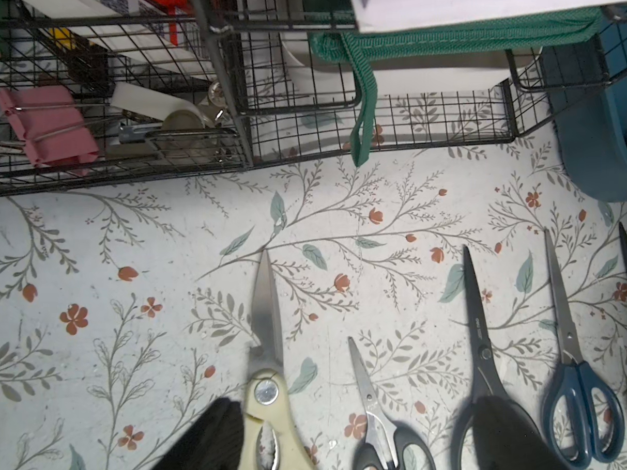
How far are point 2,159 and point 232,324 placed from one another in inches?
7.03

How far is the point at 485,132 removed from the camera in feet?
0.893

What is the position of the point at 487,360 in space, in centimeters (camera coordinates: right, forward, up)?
(13.3, 25.6, -8.9)

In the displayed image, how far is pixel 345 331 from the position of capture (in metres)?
0.254

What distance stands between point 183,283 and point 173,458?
0.601 ft

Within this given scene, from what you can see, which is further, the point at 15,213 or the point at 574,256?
the point at 574,256

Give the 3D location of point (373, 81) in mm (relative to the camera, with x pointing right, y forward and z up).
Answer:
(31, 172, 74)

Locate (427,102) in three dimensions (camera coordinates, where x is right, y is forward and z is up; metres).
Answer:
(0.094, 0.272, 0.103)

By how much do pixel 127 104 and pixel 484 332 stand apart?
0.945 ft

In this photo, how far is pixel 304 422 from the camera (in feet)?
0.810

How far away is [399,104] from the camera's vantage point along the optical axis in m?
0.270

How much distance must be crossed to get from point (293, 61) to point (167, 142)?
84 millimetres

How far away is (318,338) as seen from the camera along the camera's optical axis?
0.252 metres

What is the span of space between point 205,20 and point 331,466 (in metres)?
0.254

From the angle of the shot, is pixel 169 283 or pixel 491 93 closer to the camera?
pixel 169 283

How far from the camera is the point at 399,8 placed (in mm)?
111

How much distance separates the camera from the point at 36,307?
24.5cm

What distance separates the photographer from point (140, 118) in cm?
24.3

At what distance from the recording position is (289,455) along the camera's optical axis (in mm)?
234

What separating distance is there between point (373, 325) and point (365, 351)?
0.018 metres

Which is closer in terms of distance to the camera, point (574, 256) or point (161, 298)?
point (161, 298)
